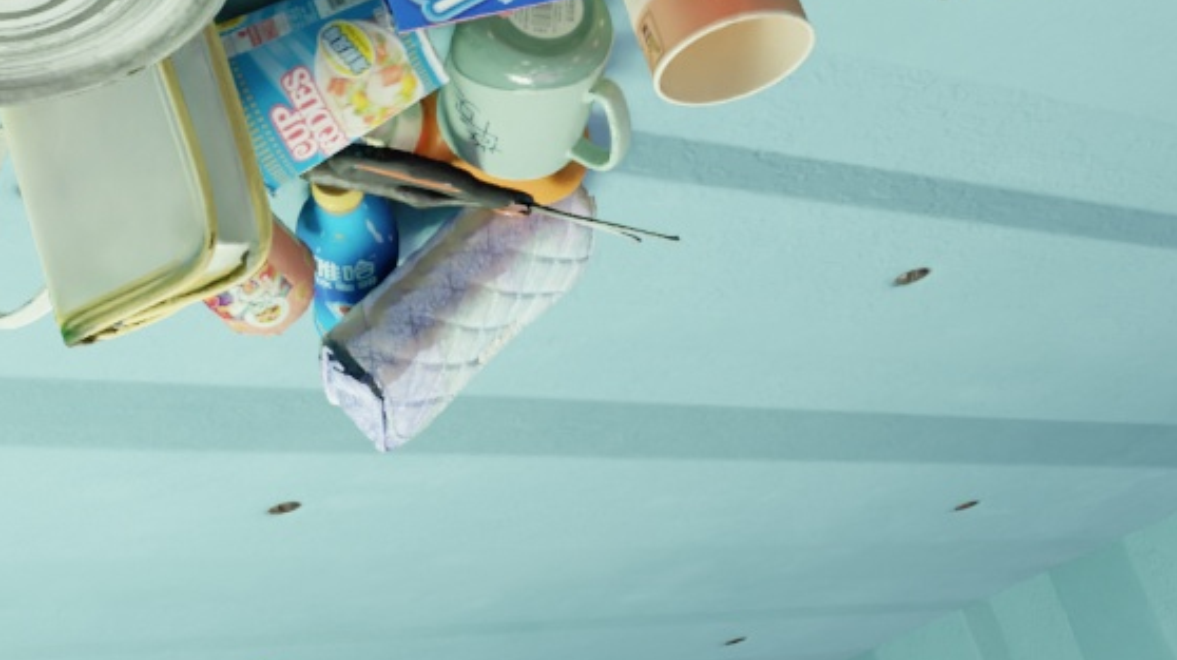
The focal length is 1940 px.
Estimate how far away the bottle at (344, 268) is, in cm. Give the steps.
Opposite edges: (318, 185), (319, 336)
Physical span across the view ≈ 9.4 cm
Span in pixels = √((319 - 318)² + (336 - 185)²) = 151 px
Depth = focal length · physical span / span in pixels = 1940 · 9.4 / 151 = 120.8 cm
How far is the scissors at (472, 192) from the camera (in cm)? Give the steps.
Opposite edges: (308, 170), (681, 239)
Physical span across the view ≈ 20.9 cm
Span in pixels = √((681 - 308)² + (239 - 170)²) = 379 px
Depth = focal length · physical span / span in pixels = 1940 · 20.9 / 379 = 107.0 cm
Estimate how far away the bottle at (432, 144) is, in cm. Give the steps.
Opposite edges: (395, 115), (582, 181)
Physical span across the view ≈ 11.5 cm
Span in pixels = √((582 - 395)² + (181 - 115)²) = 198 px
Depth = focal length · physical span / span in pixels = 1940 · 11.5 / 198 = 112.7 cm
